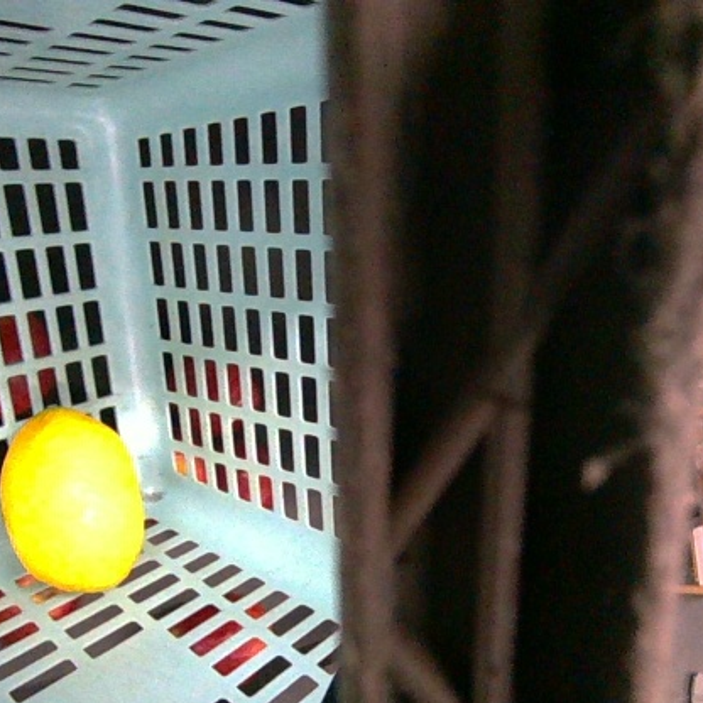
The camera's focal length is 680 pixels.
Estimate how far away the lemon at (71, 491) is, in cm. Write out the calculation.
True size ≈ 8.0 cm
Endpoints: (69, 407), (75, 591)
Apparent size = √((75 − 69)² + (591 − 407)²) = 184 px
Depth = focal length × true size / apparent size = 680 × 8.0 / 184 = 29.6 cm
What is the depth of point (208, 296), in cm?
30.1
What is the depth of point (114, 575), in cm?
29.6
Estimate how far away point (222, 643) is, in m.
0.28
